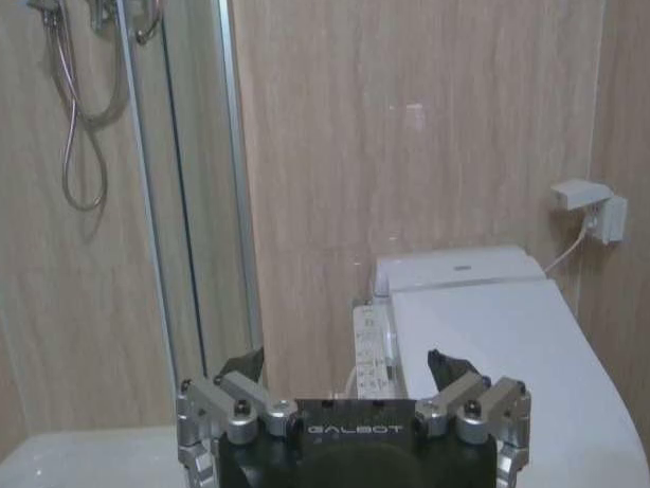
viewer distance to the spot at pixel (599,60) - 99.4 centimetres.
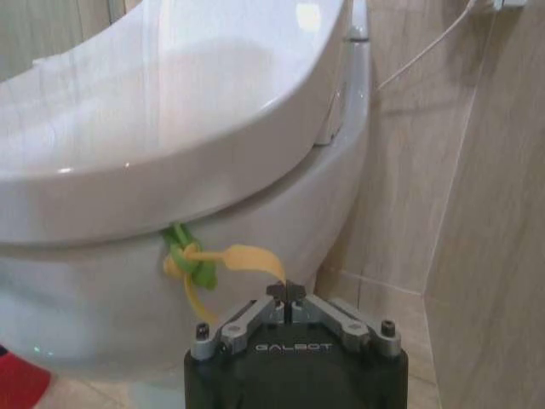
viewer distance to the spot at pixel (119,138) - 20.9 centimetres.
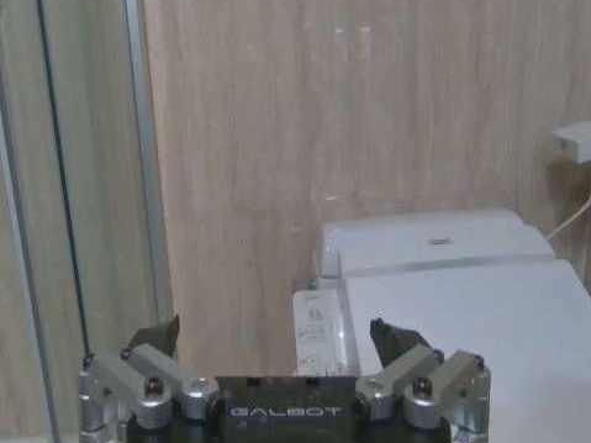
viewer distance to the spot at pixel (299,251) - 100.6 centimetres.
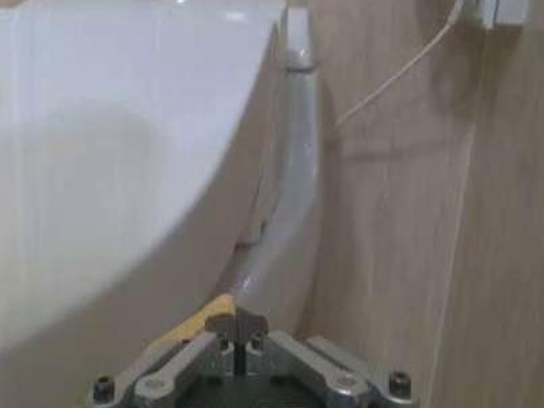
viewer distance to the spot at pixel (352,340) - 86.1 centimetres.
